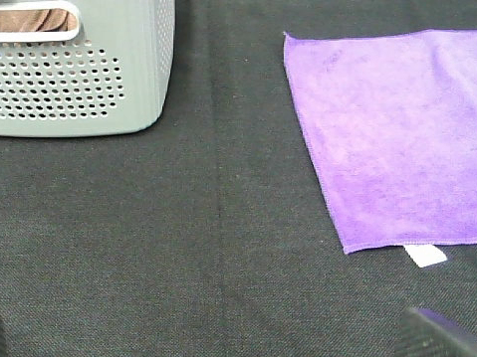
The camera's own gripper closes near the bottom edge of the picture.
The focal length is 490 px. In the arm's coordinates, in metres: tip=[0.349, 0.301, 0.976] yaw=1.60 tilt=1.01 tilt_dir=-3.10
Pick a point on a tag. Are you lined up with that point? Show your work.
Tag: pixel (427, 256)
Where the gripper would land if it went straight down: below the picture
Gap right in the picture: about 0.171 m
Gap up in the picture: about 0.155 m
Picture right, in the arm's axes = (cos(yaw), sin(yaw)) = (cos(1.60), sin(1.60)) = (-0.029, 1.000)
Picture up, in the arm's axes = (-sin(yaw), cos(yaw)) = (-1.000, -0.029)
Move = gap right * picture right + gap up * picture up = 0.171 * (-0.029, 1.000) + 0.155 * (-1.000, -0.029) = (-0.160, 0.167) m
Goal = tip + move = (0.349, 0.301) + (-0.160, 0.167) = (0.189, 0.468) m
Distance to move = sqrt((-0.160)^2 + 0.167^2) = 0.231 m
Lined up (within 0.02 m)? 0.231 >= 0.02, so no
